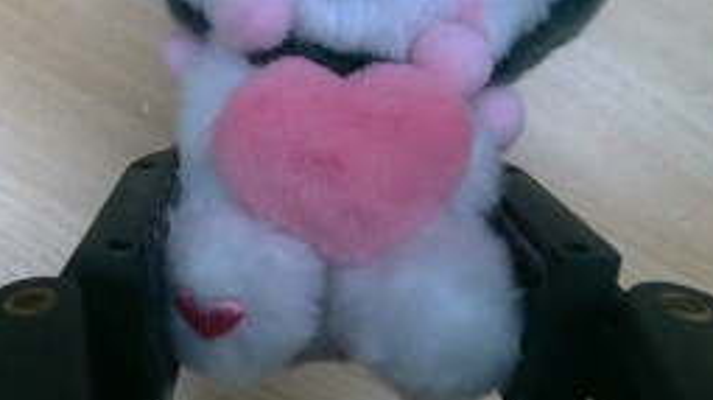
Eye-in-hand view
| the pink felt heart seen at (342, 152) breadth | 25 mm. |
